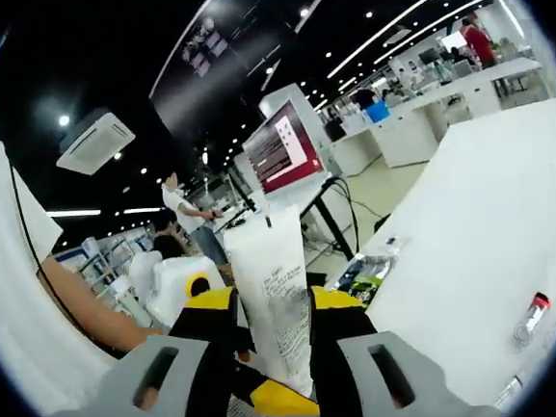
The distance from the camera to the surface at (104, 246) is 378.4 centimeters.
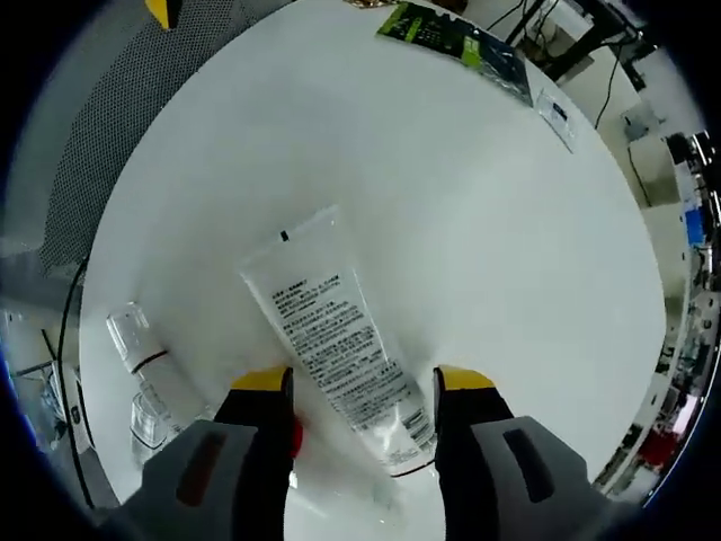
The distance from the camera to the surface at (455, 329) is 13.7 centimeters.
